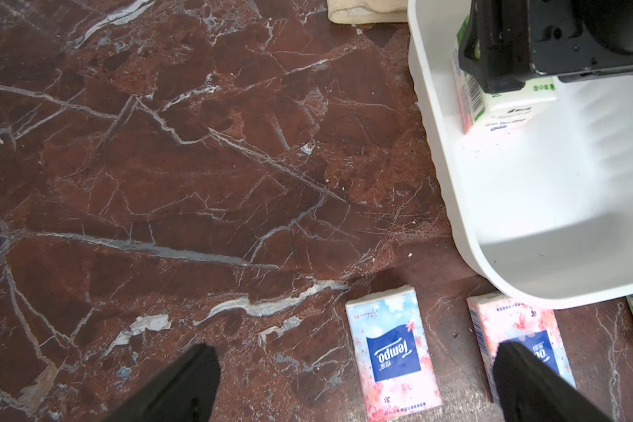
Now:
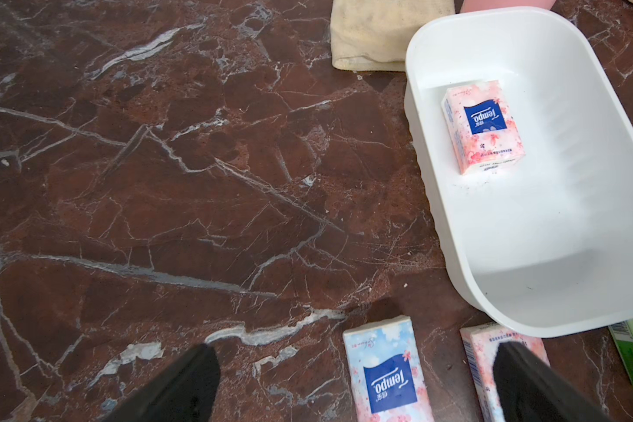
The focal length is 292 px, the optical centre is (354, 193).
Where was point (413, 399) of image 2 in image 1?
[417, 368]
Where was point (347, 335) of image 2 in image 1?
[349, 306]
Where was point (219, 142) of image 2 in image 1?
[212, 111]
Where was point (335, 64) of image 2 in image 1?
[332, 17]
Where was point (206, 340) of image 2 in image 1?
[211, 313]
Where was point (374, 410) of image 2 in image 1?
[377, 379]
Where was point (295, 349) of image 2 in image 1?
[299, 319]
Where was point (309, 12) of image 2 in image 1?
out of view
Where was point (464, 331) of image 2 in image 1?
[470, 300]
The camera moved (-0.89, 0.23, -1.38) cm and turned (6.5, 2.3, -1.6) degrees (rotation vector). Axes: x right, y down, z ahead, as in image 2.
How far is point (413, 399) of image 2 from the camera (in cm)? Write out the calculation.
In image 1: (417, 368)
Lens distortion: small, but non-square pixels can throw off triangulation
Estimated depth ≈ 20.0 cm
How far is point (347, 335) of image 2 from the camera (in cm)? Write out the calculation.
In image 1: (349, 306)
Lens distortion: small, but non-square pixels can throw off triangulation
Estimated depth ≈ 21.4 cm
